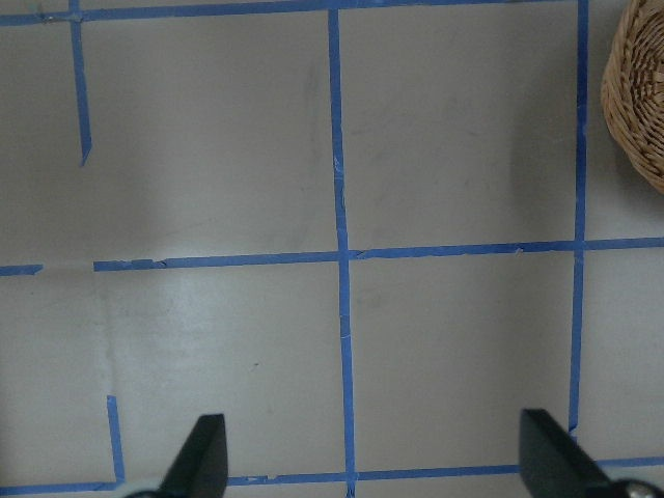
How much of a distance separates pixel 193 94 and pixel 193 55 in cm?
3.6

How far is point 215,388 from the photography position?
498 mm

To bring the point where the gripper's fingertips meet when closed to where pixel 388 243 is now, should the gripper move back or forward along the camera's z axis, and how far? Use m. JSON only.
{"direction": "forward", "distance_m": 0.318}

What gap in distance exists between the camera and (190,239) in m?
0.477

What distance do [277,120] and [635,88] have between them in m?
0.334

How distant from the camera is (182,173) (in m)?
0.468

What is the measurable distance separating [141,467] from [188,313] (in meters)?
0.177

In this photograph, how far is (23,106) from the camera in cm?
45.9

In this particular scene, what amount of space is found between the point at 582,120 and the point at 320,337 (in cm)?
33.2

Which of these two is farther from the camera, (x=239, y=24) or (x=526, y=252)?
(x=526, y=252)

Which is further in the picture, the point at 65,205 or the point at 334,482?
the point at 334,482

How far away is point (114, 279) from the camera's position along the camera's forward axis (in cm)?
48.2

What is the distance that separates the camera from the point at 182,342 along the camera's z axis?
491 millimetres

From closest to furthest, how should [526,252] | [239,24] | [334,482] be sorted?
[239,24] → [526,252] → [334,482]

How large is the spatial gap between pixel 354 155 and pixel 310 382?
23.4 cm

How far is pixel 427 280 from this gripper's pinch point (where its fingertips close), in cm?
33.5

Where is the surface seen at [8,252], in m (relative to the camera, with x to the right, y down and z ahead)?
(-0.324, 0.004, 0.478)

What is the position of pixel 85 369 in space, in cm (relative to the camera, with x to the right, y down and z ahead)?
(-25.5, 12.4, 49.5)

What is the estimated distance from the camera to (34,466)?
20.04 inches

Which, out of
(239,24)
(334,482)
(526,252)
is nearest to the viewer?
(239,24)

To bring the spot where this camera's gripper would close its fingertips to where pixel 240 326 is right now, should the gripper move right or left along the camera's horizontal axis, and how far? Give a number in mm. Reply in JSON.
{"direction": "left", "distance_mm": 107}

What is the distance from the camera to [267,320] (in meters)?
0.488

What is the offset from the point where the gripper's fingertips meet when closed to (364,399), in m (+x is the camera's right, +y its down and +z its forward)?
(0.020, 0.099, 0.340)

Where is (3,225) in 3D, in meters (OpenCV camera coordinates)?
(-0.326, -0.023, 0.474)

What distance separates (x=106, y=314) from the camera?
0.487 metres

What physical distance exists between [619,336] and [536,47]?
300 millimetres

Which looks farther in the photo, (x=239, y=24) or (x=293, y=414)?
(x=293, y=414)
